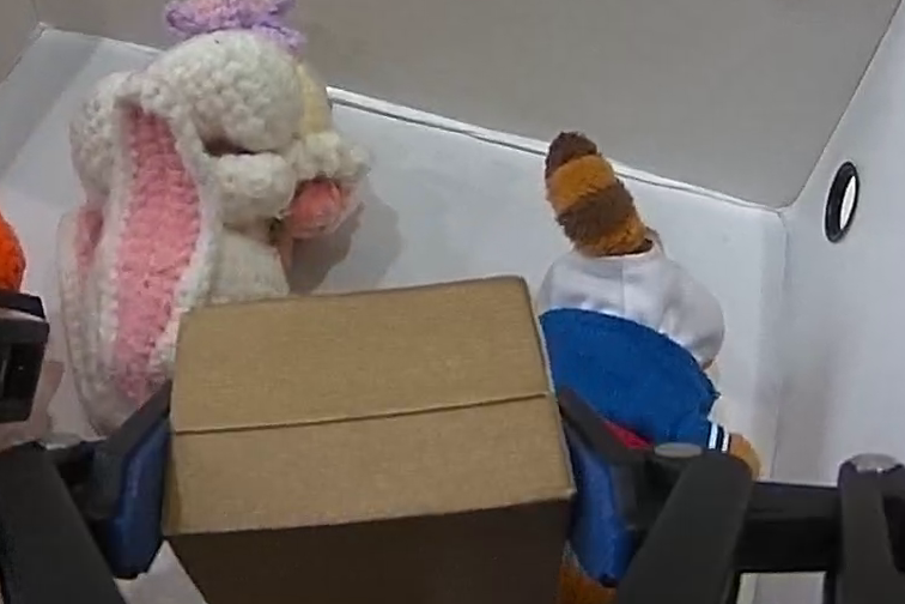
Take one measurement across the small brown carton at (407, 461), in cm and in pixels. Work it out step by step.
Actual span ≈ 5.2 cm
Edge pixels: (168, 485), (565, 446)
Apparent span = √((565 − 168)² + (485 − 446)²) = 399 px
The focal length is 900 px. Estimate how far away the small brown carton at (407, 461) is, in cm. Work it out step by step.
Distance from the camera = focal length × actual span ÷ apparent span = 900 × 5.2 ÷ 399 = 11.7 cm
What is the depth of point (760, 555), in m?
0.083
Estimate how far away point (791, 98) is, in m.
0.245
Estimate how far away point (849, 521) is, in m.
0.075
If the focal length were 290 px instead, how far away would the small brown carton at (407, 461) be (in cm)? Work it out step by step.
Distance from the camera = focal length × actual span ÷ apparent span = 290 × 5.2 ÷ 399 = 3.8 cm
